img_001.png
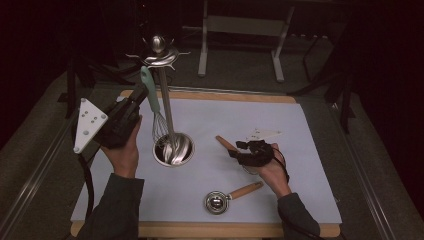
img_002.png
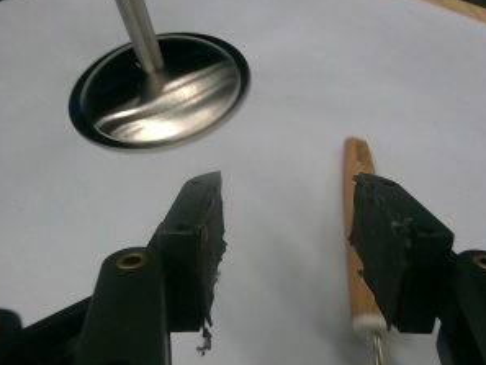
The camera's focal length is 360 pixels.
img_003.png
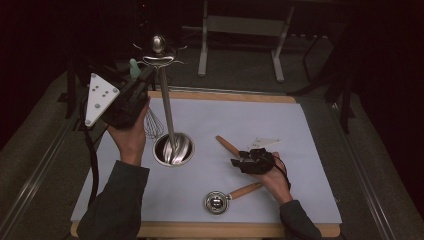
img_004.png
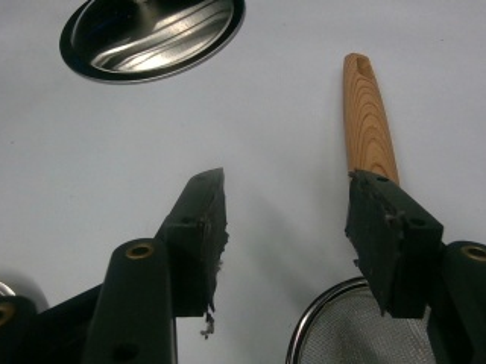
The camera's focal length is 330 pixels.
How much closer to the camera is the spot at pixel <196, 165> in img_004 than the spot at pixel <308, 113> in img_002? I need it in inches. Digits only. 3.0
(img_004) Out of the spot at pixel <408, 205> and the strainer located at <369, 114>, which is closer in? spot at pixel <408, 205>
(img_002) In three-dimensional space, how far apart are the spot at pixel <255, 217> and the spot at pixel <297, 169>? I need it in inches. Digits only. 1.7
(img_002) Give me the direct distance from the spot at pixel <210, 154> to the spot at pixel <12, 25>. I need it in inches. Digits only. 11.8
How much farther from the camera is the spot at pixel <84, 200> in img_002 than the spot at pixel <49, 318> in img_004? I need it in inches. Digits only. 6.7
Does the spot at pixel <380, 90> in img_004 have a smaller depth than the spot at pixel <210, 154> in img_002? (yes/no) yes
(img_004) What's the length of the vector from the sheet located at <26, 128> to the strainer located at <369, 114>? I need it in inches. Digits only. 8.3
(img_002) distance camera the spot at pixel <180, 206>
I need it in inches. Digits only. 3.4
